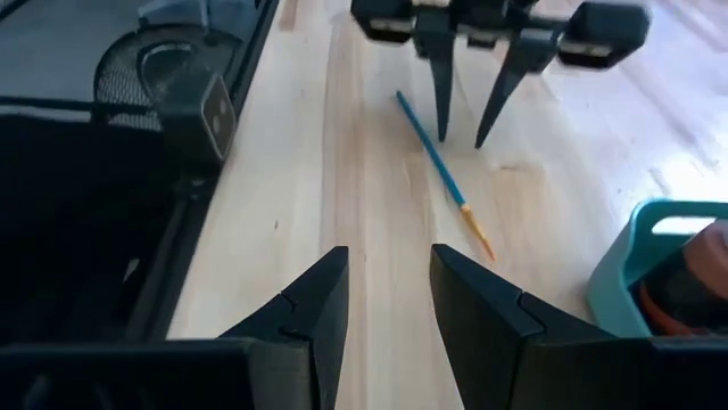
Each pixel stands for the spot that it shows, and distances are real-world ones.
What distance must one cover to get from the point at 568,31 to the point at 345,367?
246 millimetres

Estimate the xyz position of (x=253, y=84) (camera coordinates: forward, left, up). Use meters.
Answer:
(0.312, 0.092, 0.099)

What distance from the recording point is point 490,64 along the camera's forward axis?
36.8cm

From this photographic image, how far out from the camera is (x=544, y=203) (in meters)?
0.255

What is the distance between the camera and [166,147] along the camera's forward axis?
21.9cm

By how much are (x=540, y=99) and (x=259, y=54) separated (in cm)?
26.2

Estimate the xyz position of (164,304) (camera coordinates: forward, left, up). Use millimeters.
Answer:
(186, 100, -52)

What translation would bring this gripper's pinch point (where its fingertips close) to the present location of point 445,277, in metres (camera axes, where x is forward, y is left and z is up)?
(-0.019, -0.010, 0.000)

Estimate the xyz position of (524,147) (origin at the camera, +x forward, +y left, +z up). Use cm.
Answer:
(29.1, -12.7, 4.3)

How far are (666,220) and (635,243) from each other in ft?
0.070

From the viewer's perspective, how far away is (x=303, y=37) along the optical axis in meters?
0.371

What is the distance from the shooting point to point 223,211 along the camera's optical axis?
0.745ft

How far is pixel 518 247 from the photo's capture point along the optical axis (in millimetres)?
229

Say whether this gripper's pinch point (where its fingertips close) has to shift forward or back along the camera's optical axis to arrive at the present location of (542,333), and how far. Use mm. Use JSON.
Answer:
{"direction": "back", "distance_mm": 50}

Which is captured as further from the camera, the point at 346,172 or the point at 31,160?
the point at 31,160

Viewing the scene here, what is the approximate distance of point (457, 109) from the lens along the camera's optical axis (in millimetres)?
314

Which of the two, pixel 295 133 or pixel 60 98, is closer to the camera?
pixel 295 133

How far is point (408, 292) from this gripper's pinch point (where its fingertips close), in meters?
0.100

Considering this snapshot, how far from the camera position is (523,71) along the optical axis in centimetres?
24.6

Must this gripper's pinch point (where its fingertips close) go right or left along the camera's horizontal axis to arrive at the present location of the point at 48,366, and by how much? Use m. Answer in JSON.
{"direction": "left", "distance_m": 0.040}

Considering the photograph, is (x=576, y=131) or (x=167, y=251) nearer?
(x=167, y=251)

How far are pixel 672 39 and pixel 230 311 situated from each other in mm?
571

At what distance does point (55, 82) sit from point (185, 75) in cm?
186.6

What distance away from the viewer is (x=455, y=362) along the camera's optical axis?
0.285 ft

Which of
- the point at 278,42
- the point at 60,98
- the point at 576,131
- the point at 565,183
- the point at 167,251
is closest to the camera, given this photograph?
the point at 167,251

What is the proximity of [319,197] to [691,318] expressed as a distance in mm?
194

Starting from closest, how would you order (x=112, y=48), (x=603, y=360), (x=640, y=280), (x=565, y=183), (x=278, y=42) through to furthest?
(x=603, y=360) → (x=640, y=280) → (x=565, y=183) → (x=278, y=42) → (x=112, y=48)
